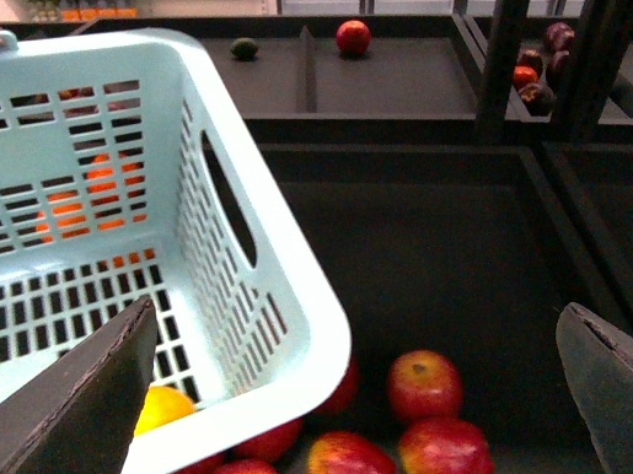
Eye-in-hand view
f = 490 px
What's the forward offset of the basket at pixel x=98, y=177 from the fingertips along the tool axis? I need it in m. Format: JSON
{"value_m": 0.280}

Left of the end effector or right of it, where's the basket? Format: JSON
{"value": "left"}

